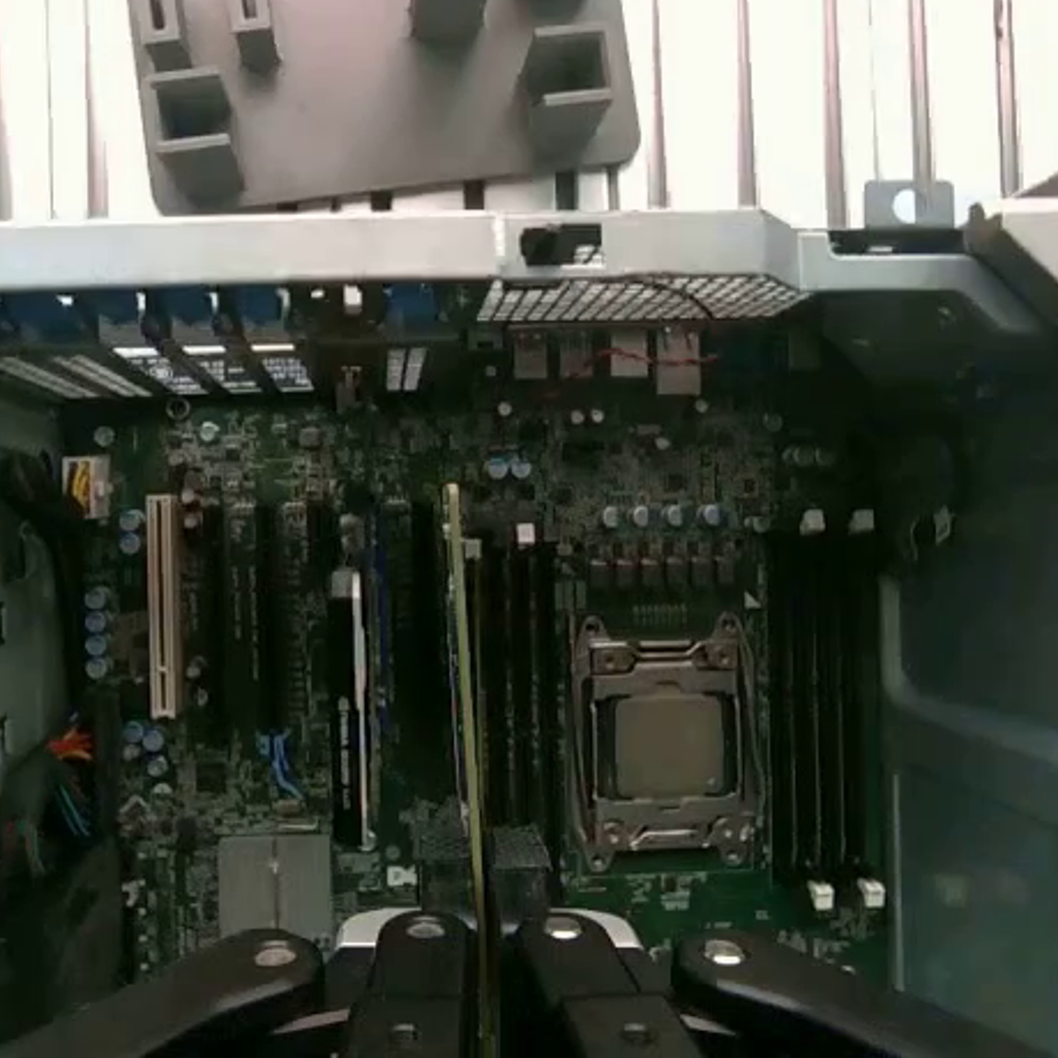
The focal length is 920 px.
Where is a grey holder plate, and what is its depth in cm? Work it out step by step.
Position in the image: (291, 79)
Edges: (140, 83), (625, 44)
Apparent size = sqrt((625 - 140)^2 + (83 - 44)^2) = 487 px
Real size ≈ 20.2 cm
Depth = focal length * real size / apparent size = 920 * 20.2 / 487 = 38.2 cm
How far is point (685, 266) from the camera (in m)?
0.220
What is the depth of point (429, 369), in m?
0.317
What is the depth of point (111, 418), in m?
0.364
